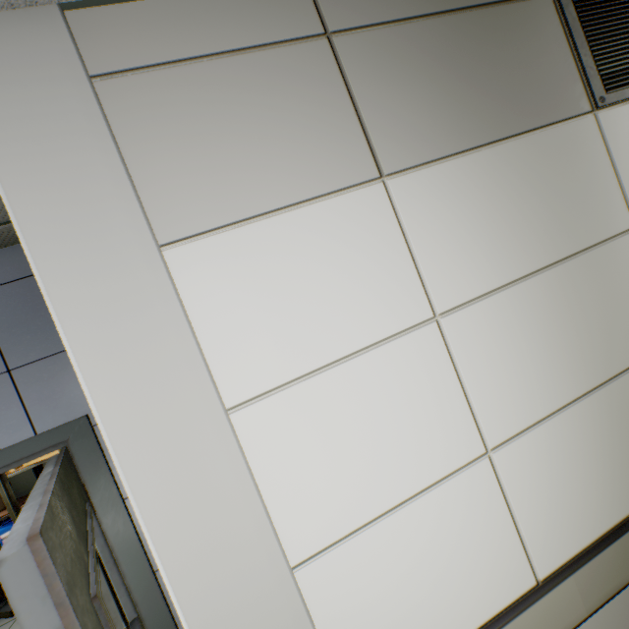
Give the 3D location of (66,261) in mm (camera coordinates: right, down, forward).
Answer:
(-633, -134, 802)

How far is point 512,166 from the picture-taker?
117cm

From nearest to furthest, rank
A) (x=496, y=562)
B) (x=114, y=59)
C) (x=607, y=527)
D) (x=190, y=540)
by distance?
(x=190, y=540) < (x=114, y=59) < (x=496, y=562) < (x=607, y=527)

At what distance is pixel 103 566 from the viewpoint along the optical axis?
160 centimetres

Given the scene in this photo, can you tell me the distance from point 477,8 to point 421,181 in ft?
2.40

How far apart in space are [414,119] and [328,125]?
1.03 ft

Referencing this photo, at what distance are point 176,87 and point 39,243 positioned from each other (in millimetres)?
576

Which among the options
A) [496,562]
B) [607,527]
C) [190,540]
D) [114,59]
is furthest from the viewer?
[607,527]

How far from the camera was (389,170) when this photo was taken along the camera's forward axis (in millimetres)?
1057

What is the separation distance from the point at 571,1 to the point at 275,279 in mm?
1663

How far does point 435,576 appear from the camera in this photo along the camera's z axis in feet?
3.32

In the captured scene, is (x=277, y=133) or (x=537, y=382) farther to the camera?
(x=537, y=382)

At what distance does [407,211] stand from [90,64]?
1.01 m

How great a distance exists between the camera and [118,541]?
188 cm

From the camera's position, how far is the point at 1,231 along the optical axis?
1.70 metres

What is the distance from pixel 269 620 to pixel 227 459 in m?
0.46

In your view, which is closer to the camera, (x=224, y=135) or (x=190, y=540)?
(x=190, y=540)

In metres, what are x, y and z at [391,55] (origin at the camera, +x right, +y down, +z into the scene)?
(0.27, -0.89, 1.08)

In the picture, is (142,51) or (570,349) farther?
(570,349)

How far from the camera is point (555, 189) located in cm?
121

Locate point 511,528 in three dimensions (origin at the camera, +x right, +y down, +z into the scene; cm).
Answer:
(68, 74, 108)

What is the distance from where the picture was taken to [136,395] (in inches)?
32.3

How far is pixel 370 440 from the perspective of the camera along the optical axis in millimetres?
988
